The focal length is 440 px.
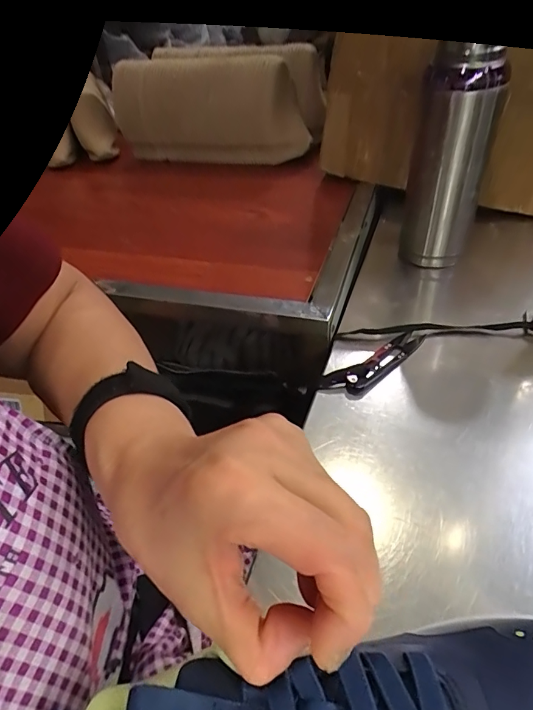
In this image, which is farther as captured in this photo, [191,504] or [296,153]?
[296,153]

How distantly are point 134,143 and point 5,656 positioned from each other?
765 mm

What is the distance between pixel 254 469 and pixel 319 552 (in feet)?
0.10

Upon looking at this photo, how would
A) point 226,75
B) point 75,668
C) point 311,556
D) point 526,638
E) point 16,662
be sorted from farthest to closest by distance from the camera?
point 226,75 > point 75,668 > point 16,662 > point 526,638 > point 311,556

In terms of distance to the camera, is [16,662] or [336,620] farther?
[16,662]

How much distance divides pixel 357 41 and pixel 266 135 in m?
0.18

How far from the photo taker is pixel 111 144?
0.79m

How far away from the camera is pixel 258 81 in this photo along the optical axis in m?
0.65

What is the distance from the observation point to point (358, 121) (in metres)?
0.61

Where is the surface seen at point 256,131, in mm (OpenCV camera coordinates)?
(-15, -344, 679)

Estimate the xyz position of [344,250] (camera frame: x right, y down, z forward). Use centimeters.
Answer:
(9.5, -12.8, 53.8)

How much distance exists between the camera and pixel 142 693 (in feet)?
0.47

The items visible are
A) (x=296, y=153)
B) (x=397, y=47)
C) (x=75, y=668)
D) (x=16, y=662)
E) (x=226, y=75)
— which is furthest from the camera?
(x=296, y=153)

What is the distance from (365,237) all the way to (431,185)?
93 mm

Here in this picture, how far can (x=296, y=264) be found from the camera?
521 mm

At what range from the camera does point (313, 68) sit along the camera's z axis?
0.66 metres

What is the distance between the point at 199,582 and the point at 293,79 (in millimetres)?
709

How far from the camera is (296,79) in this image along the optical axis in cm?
66.0

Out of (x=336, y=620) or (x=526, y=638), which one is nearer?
(x=336, y=620)

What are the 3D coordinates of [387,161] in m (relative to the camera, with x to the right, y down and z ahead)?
(0.163, -0.261, 0.596)

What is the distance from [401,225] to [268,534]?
593mm

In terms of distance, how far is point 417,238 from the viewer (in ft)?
2.00

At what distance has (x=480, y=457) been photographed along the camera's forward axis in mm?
343
